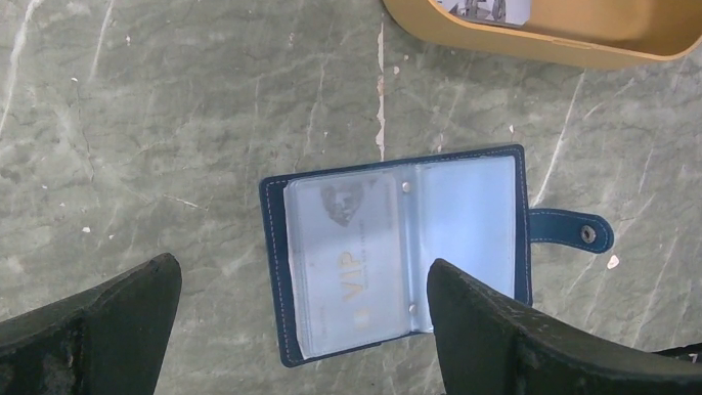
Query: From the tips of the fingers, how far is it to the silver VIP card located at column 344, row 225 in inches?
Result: 3.3 inches.
